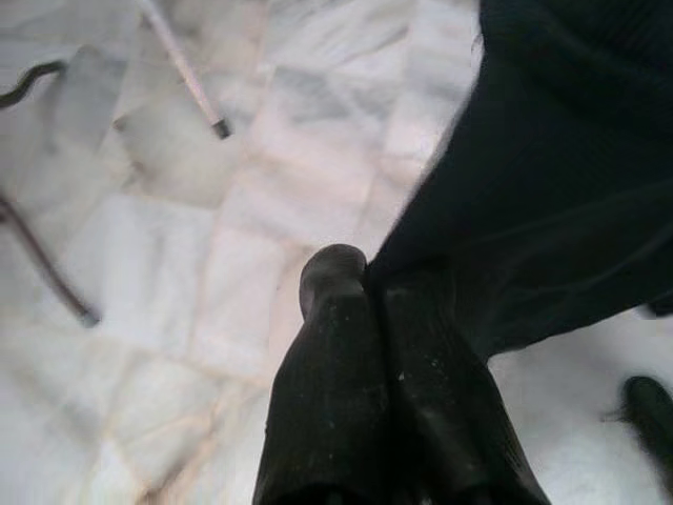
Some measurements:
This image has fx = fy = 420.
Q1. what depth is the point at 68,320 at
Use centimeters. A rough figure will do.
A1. 78 centimeters

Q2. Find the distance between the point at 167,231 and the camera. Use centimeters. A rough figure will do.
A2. 79 centimeters

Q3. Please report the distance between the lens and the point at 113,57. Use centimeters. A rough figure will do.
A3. 90 centimeters

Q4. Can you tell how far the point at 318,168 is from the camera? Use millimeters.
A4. 768 millimeters

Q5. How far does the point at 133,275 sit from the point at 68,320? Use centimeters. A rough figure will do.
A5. 15 centimeters

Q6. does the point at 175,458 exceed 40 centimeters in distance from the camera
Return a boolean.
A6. true

